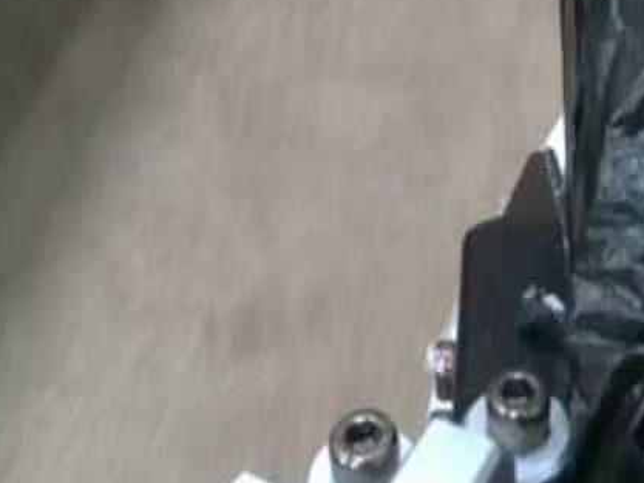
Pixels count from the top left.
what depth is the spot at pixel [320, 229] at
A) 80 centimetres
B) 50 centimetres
B
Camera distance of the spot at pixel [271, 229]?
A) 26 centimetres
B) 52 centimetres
B
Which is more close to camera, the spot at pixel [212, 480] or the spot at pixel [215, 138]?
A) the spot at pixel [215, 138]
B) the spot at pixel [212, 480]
B
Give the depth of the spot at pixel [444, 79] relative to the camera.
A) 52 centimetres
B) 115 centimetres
A
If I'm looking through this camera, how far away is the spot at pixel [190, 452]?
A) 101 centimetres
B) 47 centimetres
B
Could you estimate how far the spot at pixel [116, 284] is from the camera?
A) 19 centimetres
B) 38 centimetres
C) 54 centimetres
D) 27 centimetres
C
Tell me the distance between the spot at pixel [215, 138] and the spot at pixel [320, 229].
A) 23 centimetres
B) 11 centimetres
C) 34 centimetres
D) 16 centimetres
B
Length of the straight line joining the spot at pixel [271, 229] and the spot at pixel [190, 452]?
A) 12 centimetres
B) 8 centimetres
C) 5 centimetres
A
